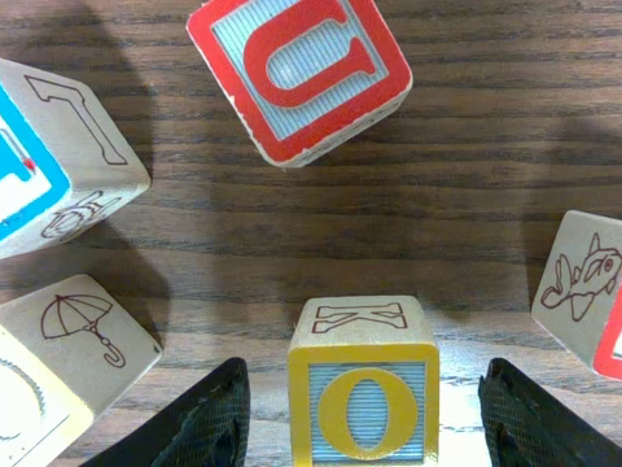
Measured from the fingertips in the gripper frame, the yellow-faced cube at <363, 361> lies 1 millimetre to the right, 15 millimetres up and 9 millimetres back.
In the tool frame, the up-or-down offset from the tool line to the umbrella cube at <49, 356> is 14 millimetres up.
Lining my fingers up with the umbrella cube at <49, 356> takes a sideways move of 61 millimetres to the left.
